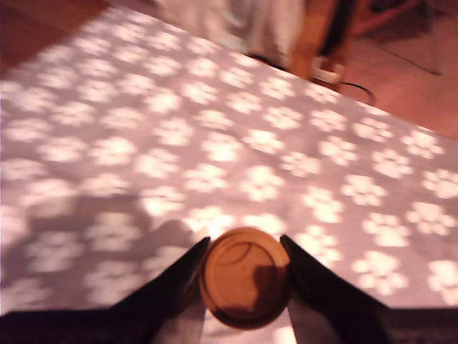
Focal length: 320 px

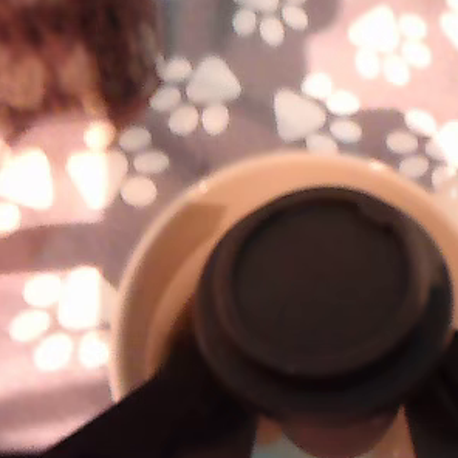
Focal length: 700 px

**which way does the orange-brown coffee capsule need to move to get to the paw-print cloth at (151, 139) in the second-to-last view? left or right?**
left

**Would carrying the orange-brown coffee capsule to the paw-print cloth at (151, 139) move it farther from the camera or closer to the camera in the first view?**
farther

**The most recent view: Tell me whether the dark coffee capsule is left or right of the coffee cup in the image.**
right

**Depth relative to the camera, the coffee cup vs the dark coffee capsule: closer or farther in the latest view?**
farther

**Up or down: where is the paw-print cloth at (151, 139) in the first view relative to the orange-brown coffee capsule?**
up

